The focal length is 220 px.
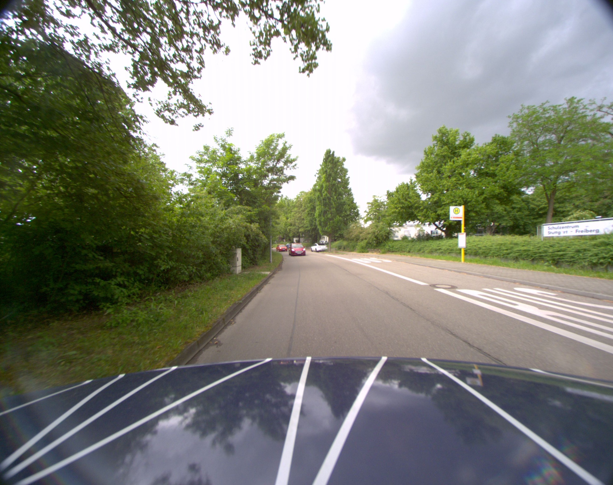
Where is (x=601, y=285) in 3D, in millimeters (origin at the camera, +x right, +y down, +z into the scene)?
(9324, 1356, 6935)

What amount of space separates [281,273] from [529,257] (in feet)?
39.9

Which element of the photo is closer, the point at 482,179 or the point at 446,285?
the point at 446,285

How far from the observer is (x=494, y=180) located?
58.4 feet

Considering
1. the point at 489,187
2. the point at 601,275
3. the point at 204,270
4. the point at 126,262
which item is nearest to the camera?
the point at 126,262

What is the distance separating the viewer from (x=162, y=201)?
5372 mm

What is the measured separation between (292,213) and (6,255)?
5840cm

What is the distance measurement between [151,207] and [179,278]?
362 centimetres

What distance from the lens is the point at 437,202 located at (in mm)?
21527

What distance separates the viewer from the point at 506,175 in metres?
16.6

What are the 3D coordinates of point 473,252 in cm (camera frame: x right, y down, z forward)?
(1047, 66, 1387)

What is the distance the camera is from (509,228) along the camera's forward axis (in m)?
61.5

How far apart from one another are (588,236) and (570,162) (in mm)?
12034

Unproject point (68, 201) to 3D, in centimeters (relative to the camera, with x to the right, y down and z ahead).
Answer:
(-443, -76, 422)

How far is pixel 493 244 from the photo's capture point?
13051 mm

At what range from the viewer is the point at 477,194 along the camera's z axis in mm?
15954

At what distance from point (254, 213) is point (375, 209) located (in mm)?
60825

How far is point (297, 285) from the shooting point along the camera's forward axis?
28.9 ft

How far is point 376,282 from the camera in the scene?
30.3ft

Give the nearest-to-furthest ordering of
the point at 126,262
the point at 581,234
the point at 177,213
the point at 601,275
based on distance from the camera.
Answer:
the point at 177,213 < the point at 126,262 < the point at 601,275 < the point at 581,234

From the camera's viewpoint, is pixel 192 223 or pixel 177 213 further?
pixel 192 223

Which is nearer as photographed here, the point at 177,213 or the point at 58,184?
the point at 58,184

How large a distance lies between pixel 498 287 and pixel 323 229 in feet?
77.8
